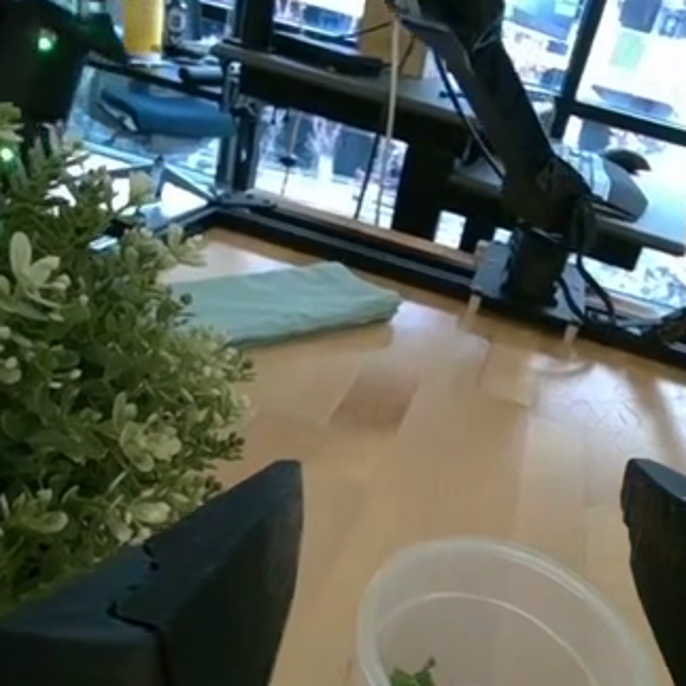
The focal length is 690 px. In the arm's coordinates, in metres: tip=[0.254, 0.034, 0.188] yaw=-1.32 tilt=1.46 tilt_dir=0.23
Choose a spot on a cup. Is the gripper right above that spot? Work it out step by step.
Cup: pixel (502, 604)
Where the gripper would land: below the image
Gap right in the image ≈ 0.066 m
Gap up in the image ≈ 0.128 m
Image right, in the arm's axes = (cos(yaw), sin(yaw)) = (cos(-1.32), sin(-1.32)) = (0.248, -0.969)
Image up, in the arm's axes = (-sin(yaw), cos(yaw)) = (0.969, 0.248)
Move = gap right × image right + gap up × image up = 0.066 × (0.248, -0.969) + 0.128 × (0.969, 0.248) = (0.140, -0.032) m
Goal = tip + move = (0.254, 0.034) + (0.140, -0.032) = (0.394, 0.002) m
Distance to move = √(0.140² + (-0.032)²) = 0.144 m
Lined up (within 0.02 m)? 0.144 ≥ 0.02, so no
